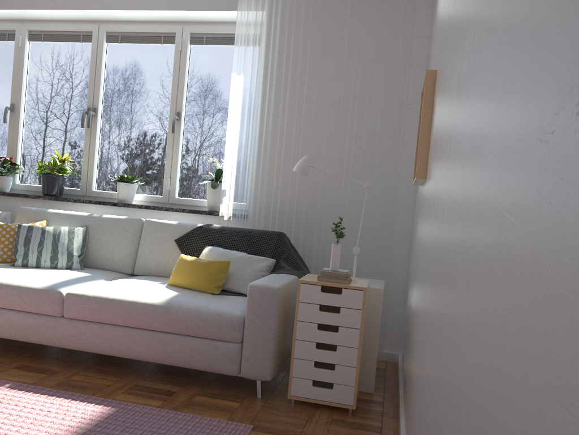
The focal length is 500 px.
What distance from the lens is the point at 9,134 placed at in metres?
4.42

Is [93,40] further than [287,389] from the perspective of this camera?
Yes

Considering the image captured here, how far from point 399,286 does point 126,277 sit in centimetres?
191

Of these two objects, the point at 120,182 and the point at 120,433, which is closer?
the point at 120,433

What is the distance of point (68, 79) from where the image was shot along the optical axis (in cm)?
434

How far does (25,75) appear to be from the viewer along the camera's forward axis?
4.41m

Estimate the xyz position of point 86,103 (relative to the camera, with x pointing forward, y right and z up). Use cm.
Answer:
(431, -174, 105)

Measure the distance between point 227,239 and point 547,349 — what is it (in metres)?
3.07

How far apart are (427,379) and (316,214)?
7.37ft

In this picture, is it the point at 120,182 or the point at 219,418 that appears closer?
the point at 219,418

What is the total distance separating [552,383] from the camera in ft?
1.23

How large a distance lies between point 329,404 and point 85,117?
3112 millimetres

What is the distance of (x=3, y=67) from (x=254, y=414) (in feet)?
12.9

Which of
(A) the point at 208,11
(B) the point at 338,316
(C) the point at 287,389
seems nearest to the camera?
(B) the point at 338,316

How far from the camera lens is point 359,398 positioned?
9.01 feet

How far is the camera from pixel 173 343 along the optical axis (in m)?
2.66

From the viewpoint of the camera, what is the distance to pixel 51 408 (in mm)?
2248

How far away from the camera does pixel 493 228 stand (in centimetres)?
66

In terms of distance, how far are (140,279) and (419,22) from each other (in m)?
2.57

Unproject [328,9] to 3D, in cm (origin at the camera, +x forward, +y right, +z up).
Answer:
(354, 28, 153)

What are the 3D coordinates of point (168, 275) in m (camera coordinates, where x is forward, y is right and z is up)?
(3.44, -0.83, -0.34)

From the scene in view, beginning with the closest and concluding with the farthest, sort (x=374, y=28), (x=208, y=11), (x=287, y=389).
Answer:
(x=287, y=389), (x=374, y=28), (x=208, y=11)

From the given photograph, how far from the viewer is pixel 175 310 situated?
105 inches
